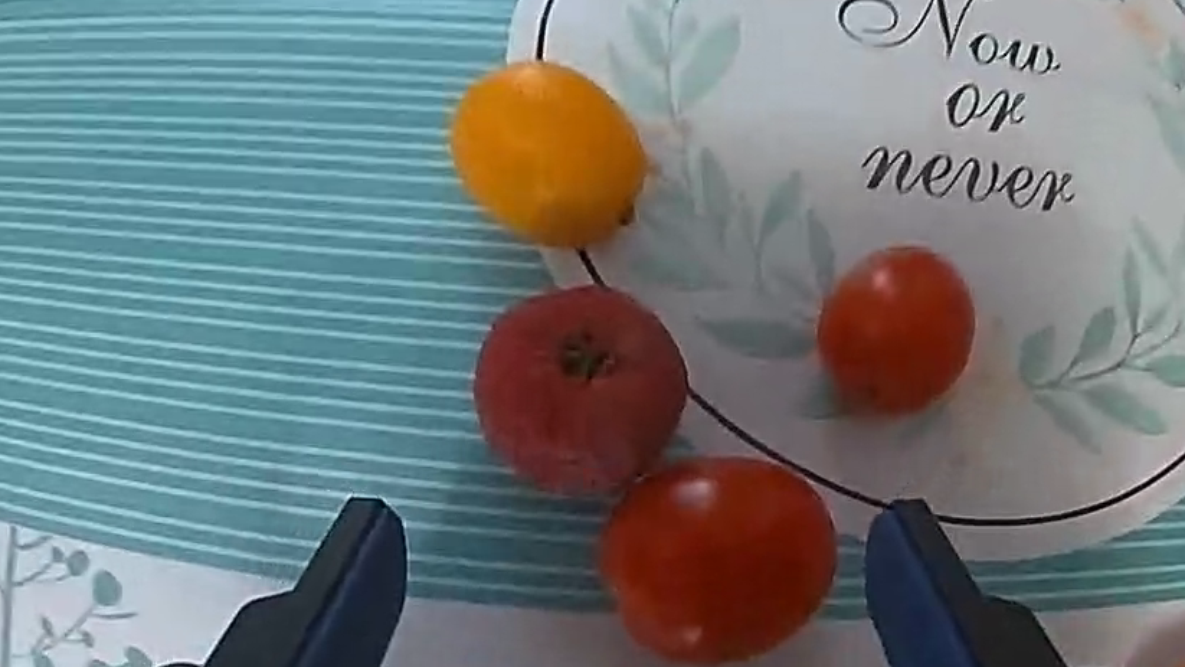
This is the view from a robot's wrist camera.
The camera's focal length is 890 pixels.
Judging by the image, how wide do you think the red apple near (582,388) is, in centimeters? 3.2 cm
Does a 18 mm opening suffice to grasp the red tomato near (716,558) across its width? no
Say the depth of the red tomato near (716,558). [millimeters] 123 mm
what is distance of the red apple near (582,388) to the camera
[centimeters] 13.0 cm
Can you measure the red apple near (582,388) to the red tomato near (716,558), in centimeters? 3.2 cm
